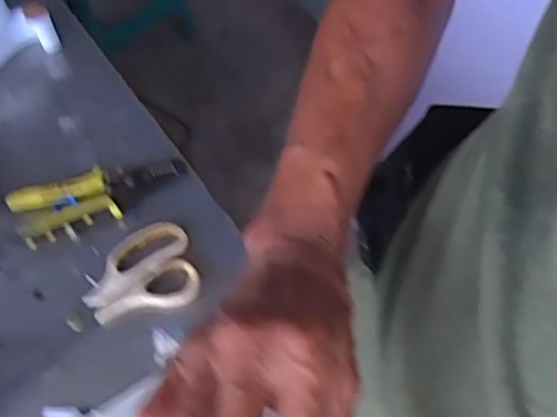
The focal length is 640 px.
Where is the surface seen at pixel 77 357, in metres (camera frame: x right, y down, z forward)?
(-0.166, 0.123, 0.536)

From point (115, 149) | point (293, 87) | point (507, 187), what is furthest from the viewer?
point (293, 87)

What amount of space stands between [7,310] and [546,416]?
45.6 centimetres

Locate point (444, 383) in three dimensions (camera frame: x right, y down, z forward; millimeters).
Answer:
(81, 86, 312)

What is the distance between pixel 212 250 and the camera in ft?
1.92

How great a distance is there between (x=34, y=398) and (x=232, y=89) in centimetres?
123.7

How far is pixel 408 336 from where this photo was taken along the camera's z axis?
34.5 cm

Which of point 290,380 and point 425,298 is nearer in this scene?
point 290,380

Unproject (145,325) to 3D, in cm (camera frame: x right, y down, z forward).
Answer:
(-11.3, 9.9, 54.8)

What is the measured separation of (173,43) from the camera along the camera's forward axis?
1.74m

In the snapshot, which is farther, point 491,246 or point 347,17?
point 347,17

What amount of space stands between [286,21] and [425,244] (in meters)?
1.58

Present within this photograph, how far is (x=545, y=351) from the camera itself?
10.78 inches

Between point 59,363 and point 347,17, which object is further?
point 59,363

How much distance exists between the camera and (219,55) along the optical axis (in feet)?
5.72

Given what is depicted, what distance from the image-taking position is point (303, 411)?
0.25 m

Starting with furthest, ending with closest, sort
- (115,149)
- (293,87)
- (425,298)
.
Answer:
(293,87) > (115,149) > (425,298)

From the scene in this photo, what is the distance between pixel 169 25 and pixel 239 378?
165.8 cm

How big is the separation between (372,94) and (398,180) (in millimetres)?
102

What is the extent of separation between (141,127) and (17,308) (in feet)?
0.71

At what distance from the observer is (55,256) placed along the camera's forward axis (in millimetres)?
588

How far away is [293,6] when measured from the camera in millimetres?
1883

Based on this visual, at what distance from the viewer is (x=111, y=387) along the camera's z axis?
0.52 m
